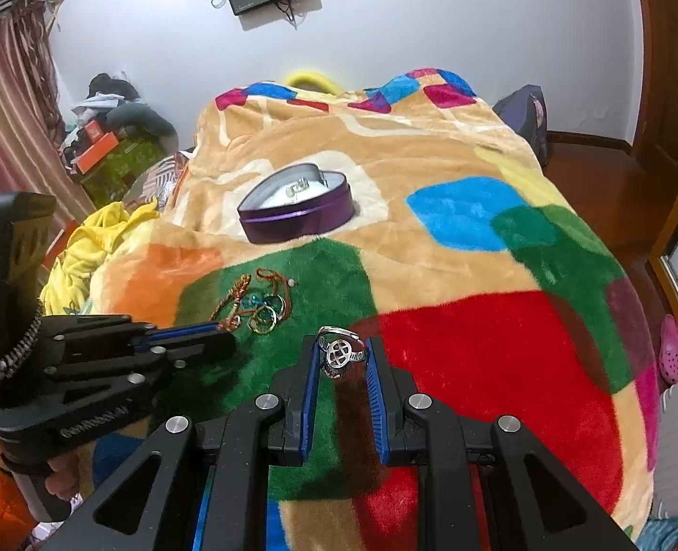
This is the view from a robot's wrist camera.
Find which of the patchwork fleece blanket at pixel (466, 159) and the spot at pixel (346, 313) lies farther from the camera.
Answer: patchwork fleece blanket at pixel (466, 159)
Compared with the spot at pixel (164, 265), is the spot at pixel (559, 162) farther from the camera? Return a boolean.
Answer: true
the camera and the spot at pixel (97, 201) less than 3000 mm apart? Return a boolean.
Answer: true
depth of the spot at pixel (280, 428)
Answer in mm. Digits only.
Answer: 71
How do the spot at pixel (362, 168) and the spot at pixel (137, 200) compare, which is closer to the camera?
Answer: spot at pixel (362, 168)
